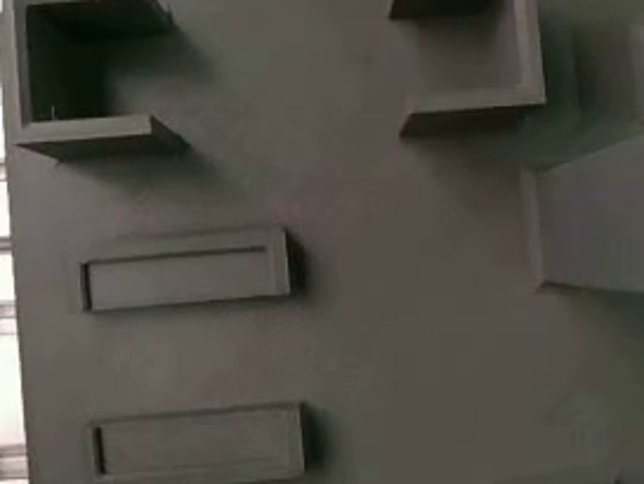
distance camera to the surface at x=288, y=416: 24.8 cm
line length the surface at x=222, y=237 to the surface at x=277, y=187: 2.2 cm
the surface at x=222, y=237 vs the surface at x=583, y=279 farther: the surface at x=222, y=237
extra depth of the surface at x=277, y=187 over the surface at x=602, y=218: 7.8 cm
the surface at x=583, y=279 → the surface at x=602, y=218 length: 3.4 cm
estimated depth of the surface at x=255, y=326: 25.8 cm
